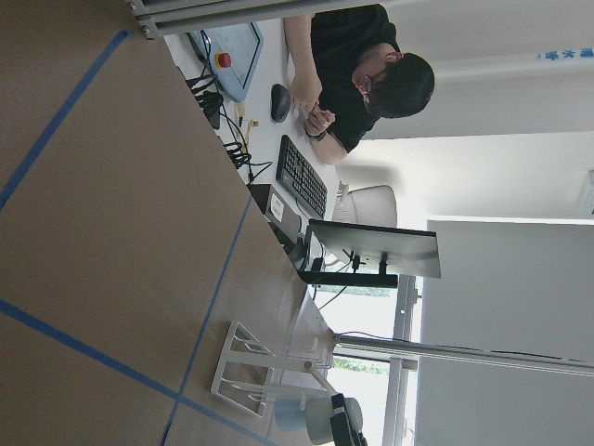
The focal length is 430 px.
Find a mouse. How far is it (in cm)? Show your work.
Pixel: (279, 93)
Endpoints: (281, 85), (281, 122)
Size in the image = 122 - 85 = 37 px
Physical size ≈ 10.1 cm
Distance = focal length * physical size / size in the image = 430 * 10.1 / 37 = 117.4 cm
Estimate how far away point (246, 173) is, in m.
1.07
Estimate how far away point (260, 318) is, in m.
0.93
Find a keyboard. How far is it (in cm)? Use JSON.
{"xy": [295, 174], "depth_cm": 134.2}
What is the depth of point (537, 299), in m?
2.48
